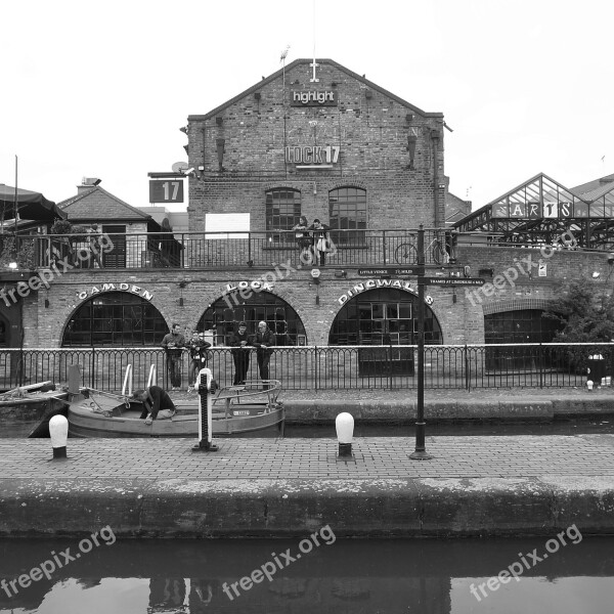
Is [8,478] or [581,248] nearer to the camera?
[8,478]

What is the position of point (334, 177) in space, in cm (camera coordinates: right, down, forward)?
(93, -443, 2167)

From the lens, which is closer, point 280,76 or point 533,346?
point 533,346

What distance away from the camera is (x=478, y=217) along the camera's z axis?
1128 inches

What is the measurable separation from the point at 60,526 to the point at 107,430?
3.79m

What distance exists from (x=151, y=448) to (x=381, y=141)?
604 inches

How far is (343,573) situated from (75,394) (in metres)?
7.55

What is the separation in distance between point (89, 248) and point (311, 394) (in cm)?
943

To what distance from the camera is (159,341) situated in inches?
746

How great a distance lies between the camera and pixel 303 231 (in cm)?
1859

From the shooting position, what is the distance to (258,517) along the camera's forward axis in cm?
686

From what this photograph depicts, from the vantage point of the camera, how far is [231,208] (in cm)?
2159

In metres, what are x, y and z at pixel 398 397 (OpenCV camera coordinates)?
(2.11, 2.09, 14.63)

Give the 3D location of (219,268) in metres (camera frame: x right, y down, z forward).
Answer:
(-2.58, -1.13, 18.66)

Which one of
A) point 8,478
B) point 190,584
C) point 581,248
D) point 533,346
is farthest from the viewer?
point 581,248

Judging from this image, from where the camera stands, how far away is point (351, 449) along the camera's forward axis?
8633mm

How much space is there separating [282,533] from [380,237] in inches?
583

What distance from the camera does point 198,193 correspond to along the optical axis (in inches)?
850

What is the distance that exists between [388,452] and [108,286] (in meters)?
12.3

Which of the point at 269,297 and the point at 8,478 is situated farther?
the point at 269,297

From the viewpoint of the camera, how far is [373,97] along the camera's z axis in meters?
21.6

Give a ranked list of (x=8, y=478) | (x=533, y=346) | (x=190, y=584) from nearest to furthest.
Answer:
(x=190, y=584) < (x=8, y=478) < (x=533, y=346)

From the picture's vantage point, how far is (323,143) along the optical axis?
21625 mm
